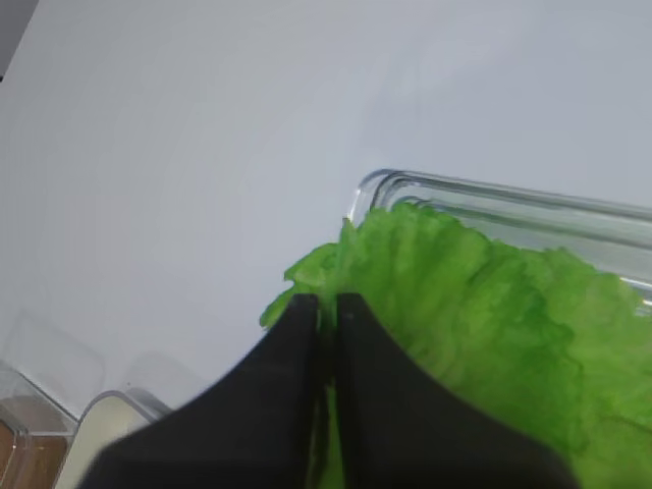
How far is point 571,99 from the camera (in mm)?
210

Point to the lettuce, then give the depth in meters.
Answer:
(480, 326), 0.160 meters

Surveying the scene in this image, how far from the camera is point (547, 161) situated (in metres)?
0.208

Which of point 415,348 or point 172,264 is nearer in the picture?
point 415,348

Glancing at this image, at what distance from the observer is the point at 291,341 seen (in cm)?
9.2

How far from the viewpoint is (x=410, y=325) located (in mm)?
156

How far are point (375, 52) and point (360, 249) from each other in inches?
6.77

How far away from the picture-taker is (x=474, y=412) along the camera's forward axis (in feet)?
0.224

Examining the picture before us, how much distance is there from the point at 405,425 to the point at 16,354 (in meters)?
0.428

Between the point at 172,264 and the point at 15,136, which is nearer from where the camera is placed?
the point at 172,264

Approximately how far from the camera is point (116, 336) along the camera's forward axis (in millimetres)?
334

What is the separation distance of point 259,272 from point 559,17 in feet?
0.634

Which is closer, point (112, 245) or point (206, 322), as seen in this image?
point (206, 322)

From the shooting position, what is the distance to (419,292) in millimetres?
157

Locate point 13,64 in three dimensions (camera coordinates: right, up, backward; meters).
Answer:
(-0.370, 0.193, -0.588)

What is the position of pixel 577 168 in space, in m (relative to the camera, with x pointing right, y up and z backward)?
(0.099, 0.024, -0.201)

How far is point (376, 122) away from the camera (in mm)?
264

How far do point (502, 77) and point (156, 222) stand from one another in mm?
240
